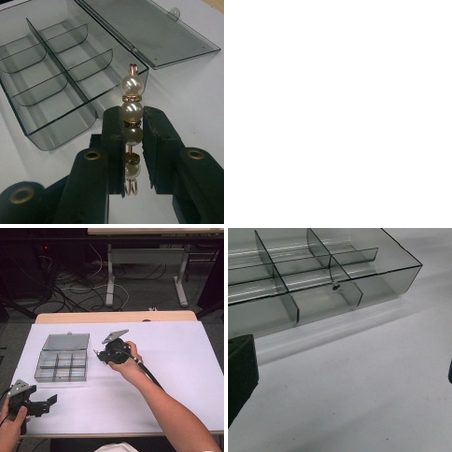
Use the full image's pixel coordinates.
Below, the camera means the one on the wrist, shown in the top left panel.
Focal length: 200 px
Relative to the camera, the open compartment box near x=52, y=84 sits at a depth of 21.7 cm.
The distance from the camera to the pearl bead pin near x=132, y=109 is 9.6 cm.
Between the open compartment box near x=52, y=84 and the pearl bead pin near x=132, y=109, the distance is 14.4 cm.
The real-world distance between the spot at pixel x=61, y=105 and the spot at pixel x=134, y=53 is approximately 9.5 cm.
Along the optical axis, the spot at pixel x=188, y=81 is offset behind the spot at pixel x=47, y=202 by 17.6 cm.
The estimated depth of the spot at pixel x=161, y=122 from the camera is 8.8 cm.
